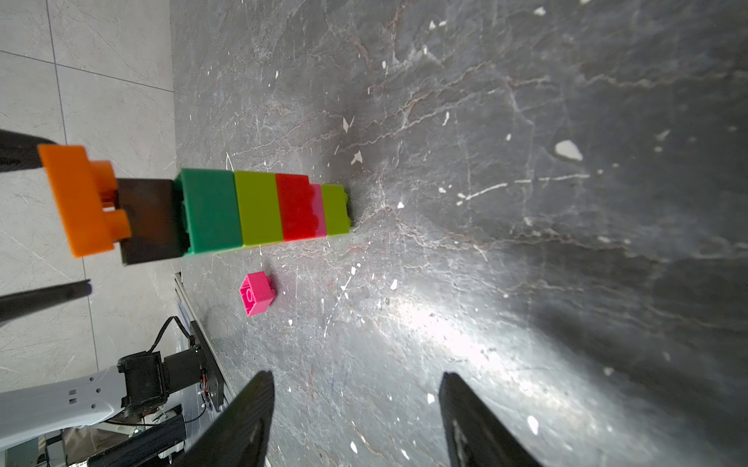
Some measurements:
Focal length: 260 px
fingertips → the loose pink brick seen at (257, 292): 20.1 cm.
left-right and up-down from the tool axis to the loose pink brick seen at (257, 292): 10.7 cm to the left / 8.0 cm down.
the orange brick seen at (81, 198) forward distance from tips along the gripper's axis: 1.4 cm.
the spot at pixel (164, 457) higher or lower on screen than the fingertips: Lower.
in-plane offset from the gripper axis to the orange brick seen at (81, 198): 8.8 cm to the left / 6.1 cm up.
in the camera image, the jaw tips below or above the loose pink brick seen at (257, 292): Below.
